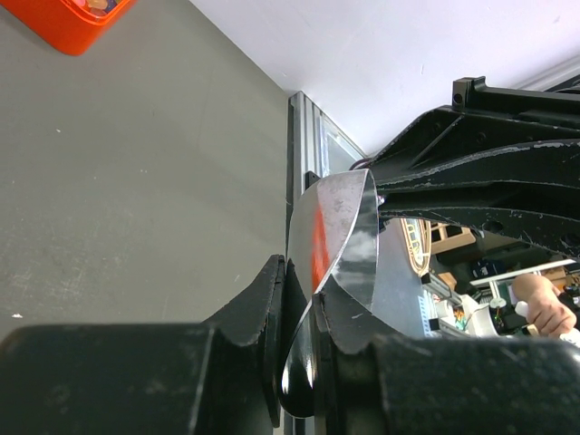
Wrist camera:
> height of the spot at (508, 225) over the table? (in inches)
12.1
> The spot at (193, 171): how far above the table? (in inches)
0.0
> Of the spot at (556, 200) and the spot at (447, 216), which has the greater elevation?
spot at (556, 200)
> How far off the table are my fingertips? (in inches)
9.3
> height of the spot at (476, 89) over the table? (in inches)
12.5
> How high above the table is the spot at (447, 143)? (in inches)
11.6
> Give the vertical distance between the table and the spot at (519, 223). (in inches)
12.3
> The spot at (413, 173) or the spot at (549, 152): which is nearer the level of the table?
spot at (413, 173)
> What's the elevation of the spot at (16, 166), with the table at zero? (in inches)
0.0
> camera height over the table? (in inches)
12.7
